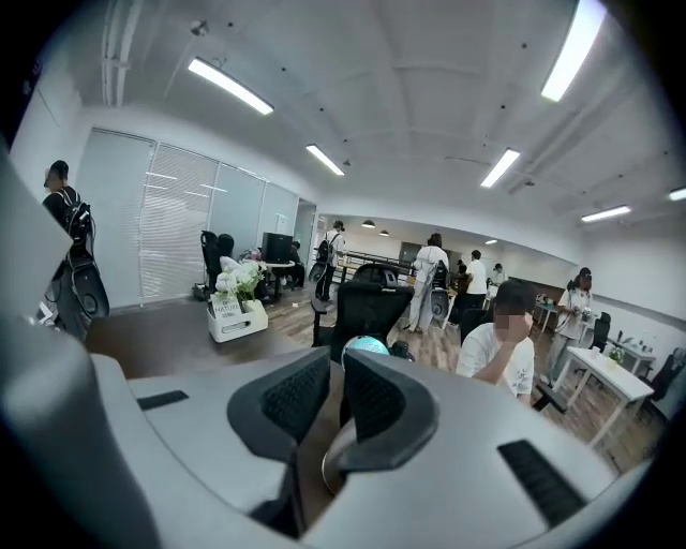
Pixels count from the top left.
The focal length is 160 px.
1. What depth would a depth sensor at the camera report for the point at x=394, y=128? A rough figure will do.
2.5 metres
2. Please identify which of the point at x=431, y=147 and the point at x=383, y=413 is nearest the camera.
the point at x=383, y=413
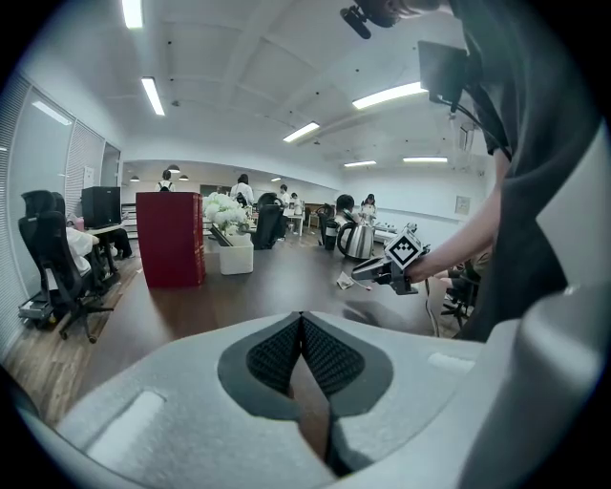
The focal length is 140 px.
3. What depth would a depth sensor at the camera report for the point at x=187, y=314? A rough figure will do.
0.3 metres
4. Please identify which of the point at x=212, y=150 and the point at x=275, y=190 is nearest the camera.
the point at x=212, y=150
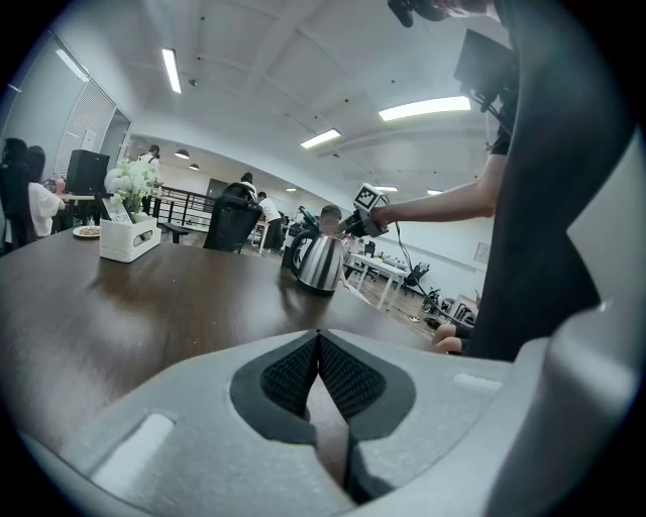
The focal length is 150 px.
5. What depth would a depth sensor at the camera report for the point at x=244, y=337? A rough figure will do.
0.2 metres
6. Please identify which of the point at x=434, y=144 and the point at x=404, y=168 is nearest the camera.
the point at x=434, y=144
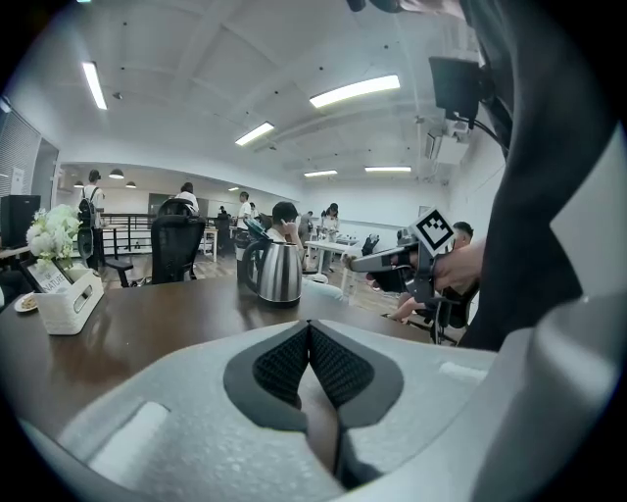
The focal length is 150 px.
7. What depth would a depth sensor at the camera report for the point at x=206, y=131? A rough figure will do.
2.9 metres
8. Please identify which of the point at x=323, y=346 and the point at x=222, y=143 is nearest the camera.
the point at x=323, y=346
